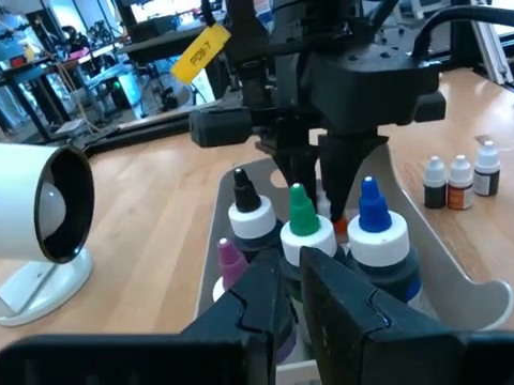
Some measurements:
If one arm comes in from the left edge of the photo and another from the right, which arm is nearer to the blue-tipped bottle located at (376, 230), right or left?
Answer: right
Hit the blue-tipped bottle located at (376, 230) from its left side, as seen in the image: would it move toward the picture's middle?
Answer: no
